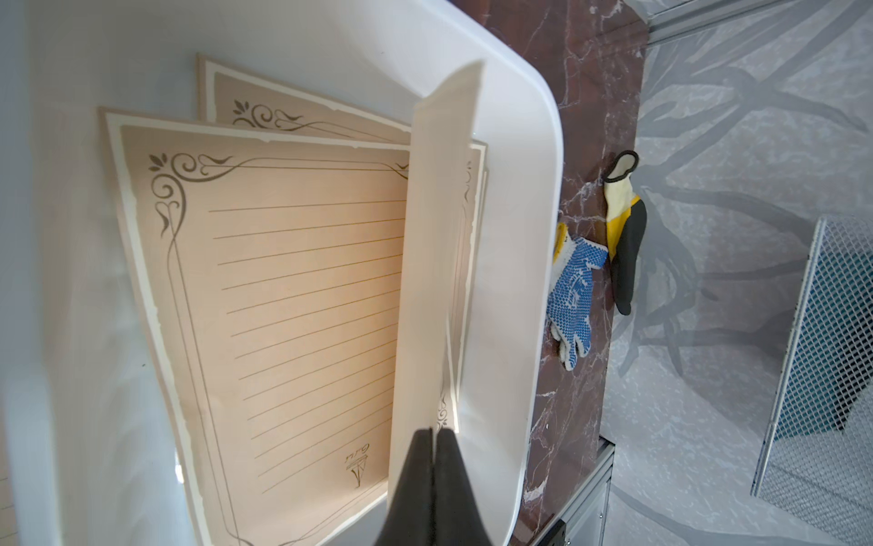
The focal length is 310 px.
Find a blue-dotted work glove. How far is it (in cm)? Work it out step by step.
Position in the image: (580, 256)
Opposite edges: (562, 361), (583, 238)
Size in the image = sqrt((583 - 562)^2 + (361 - 238)^2) = 125 px
Actual size: about 15.6 cm
Distance = focal length * actual size / size in the image = 310 * 15.6 / 125 = 38.7 cm
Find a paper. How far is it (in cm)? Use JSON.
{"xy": [262, 220], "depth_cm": 16.2}
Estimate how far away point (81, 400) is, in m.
0.129
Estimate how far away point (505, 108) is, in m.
0.210
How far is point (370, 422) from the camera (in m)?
0.228
